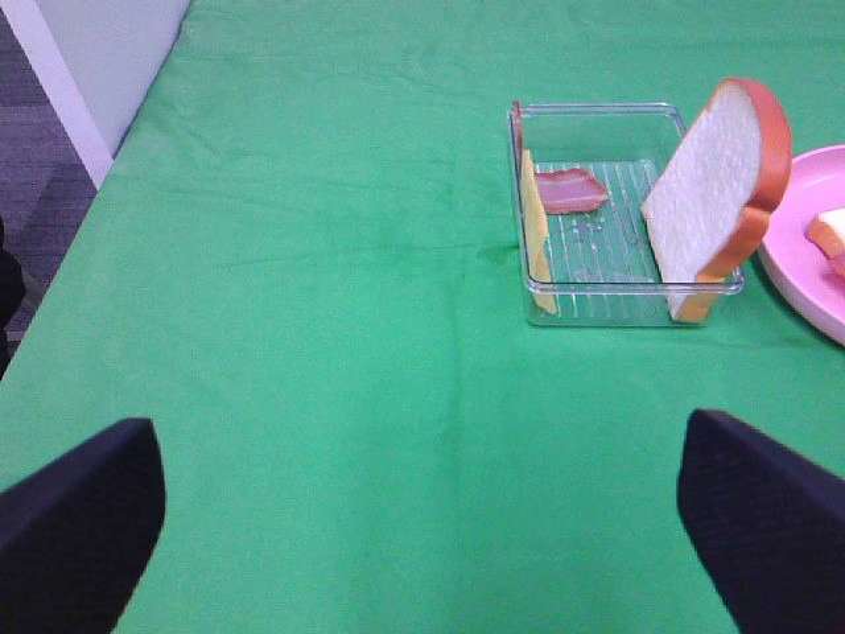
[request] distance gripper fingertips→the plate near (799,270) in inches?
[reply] 16.9
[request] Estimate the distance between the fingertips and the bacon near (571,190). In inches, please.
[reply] 16.9
